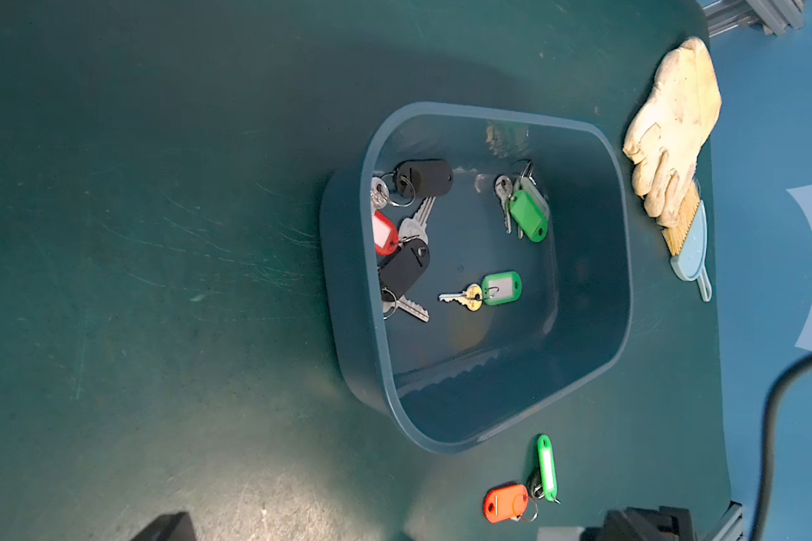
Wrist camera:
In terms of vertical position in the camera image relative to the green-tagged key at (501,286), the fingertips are further down.
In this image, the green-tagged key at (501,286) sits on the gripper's right.
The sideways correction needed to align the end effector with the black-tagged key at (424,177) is 17 mm to the right.
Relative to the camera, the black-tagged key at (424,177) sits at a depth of 280 mm.
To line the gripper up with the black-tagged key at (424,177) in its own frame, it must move 9 mm up.
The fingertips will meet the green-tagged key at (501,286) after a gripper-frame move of 78 mm to the right, 73 mm down and 222 mm forward.
